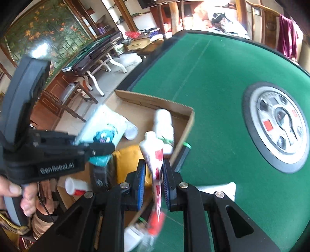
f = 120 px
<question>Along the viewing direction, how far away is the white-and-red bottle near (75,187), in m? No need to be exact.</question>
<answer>0.16 m.</answer>
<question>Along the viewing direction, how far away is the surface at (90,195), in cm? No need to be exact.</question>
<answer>6 cm.</answer>
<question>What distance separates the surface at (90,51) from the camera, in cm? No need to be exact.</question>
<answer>106 cm.</answer>
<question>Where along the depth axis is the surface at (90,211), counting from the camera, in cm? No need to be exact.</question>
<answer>5 cm.</answer>
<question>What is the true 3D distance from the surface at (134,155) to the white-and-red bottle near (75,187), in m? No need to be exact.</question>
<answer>0.12 m.</answer>
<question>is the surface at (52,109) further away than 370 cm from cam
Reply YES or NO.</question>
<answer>NO.</answer>
